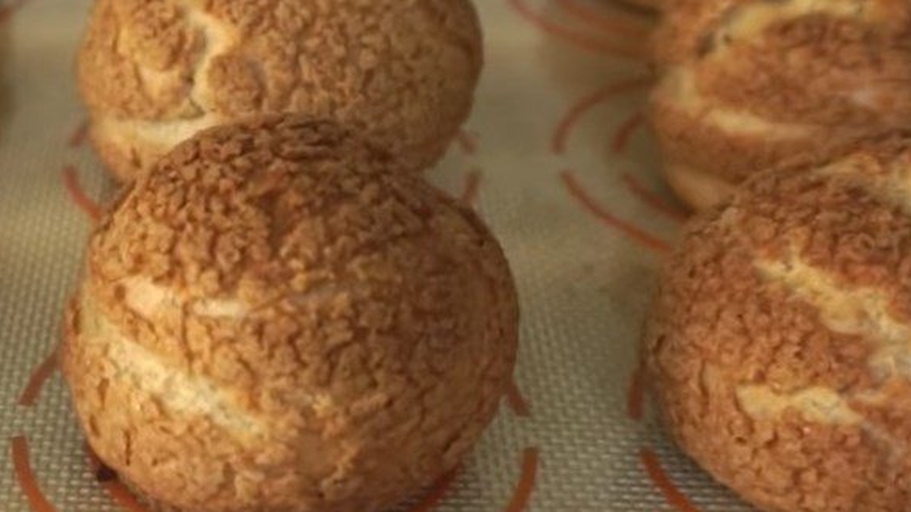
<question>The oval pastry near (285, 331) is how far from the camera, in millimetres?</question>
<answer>338</answer>
